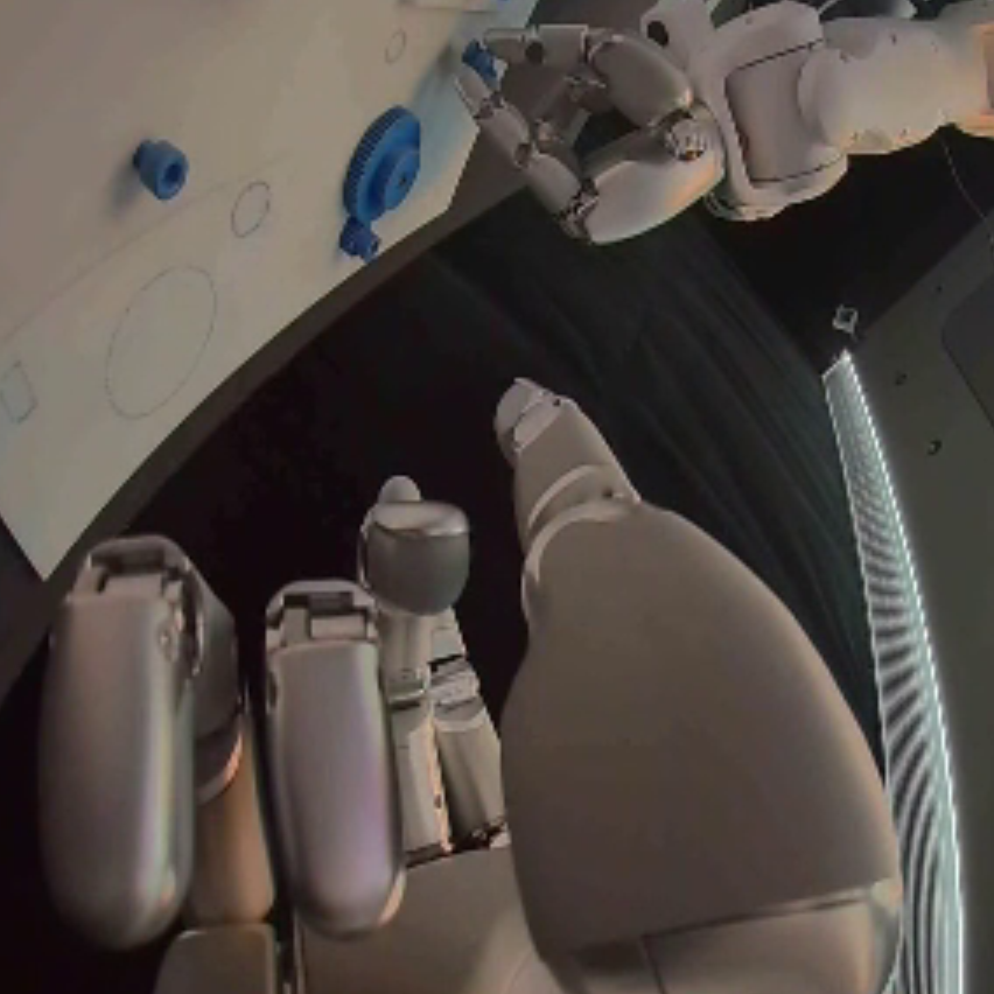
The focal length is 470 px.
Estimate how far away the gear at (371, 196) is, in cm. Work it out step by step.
Physical size ≈ 7.7 cm
Edges: (347, 253), (408, 112)
Apparent size = sqrt((408 - 347)^2 + (253 - 112)^2) = 154 px
Depth = focal length * physical size / apparent size = 470 * 7.7 / 154 = 23.5 cm
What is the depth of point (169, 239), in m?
0.13
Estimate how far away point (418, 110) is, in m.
0.23
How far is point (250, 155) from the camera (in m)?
0.14
